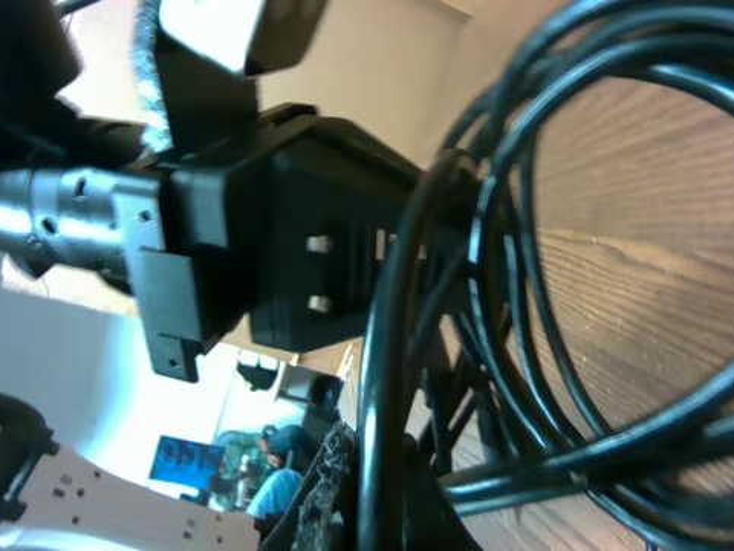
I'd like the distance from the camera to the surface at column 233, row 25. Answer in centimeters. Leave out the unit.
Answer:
12.0
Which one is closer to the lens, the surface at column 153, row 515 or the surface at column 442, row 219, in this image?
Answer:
surface at column 442, row 219
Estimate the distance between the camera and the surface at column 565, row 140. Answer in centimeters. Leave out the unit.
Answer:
44.2
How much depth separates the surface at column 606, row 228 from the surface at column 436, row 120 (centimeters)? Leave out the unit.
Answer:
57.2
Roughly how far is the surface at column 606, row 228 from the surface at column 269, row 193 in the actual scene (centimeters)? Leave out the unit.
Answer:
29.0
